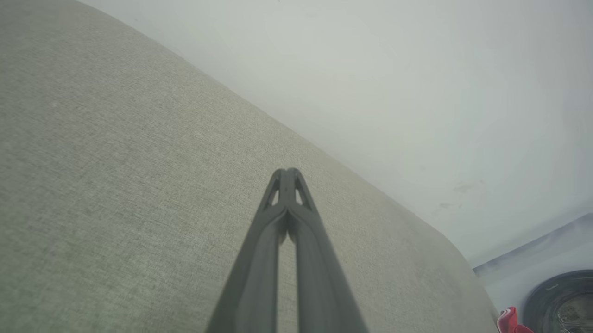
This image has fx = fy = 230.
Query: How much distance separates the camera from the spot at 469,166? Roughly is fine. Reply in plain English.
Result: Looks like 29 inches.
Query: How much distance separates the camera from the spot at 389,211? Roughly is fine. Reply in plain English.
Result: Looks like 18 inches.
Query: How much distance separates the camera from the spot at 501,137? Roughly is fine. Reply in plain English.
Result: Looks like 27 inches.
Query: How much distance separates the camera from the spot at 322,77? Roughly is fine. Reply in plain English.
Result: Looks like 24 inches.
